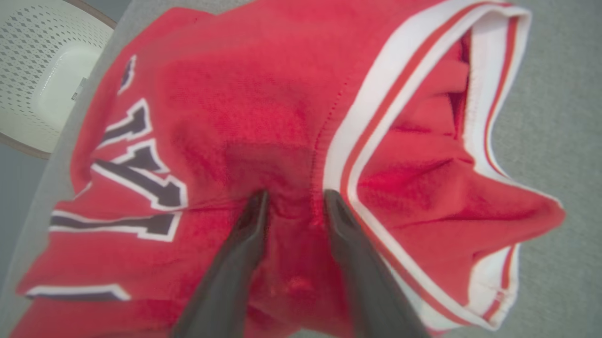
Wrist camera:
- depth from camera for point (552, 149)
Round it.
- 12 centimetres.
- If you stretched a string from point (506, 136) straight to point (543, 271), how long would it be? Round it.
- 8 centimetres.
- the depth at point (506, 136)? Round it.
- 12 centimetres.
